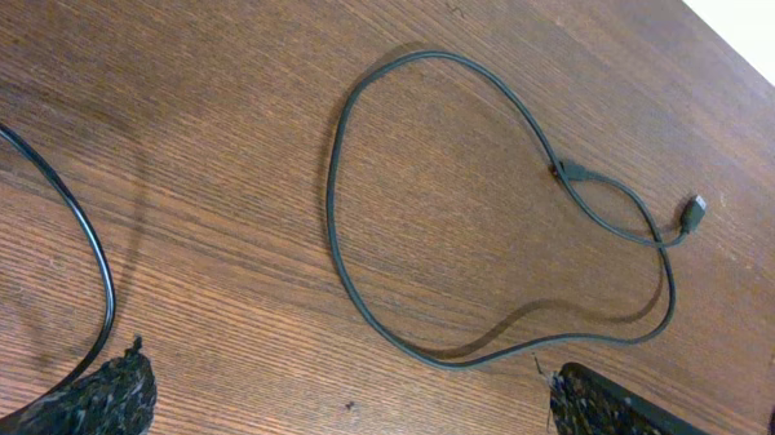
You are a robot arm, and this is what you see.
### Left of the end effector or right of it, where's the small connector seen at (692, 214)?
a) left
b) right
b

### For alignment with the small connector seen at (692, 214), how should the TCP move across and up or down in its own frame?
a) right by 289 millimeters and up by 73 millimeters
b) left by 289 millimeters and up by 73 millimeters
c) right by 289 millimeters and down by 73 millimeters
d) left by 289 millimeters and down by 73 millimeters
c

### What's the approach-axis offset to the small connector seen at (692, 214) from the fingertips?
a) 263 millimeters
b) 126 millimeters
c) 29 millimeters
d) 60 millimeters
a

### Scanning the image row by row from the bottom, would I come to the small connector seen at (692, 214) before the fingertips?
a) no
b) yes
a

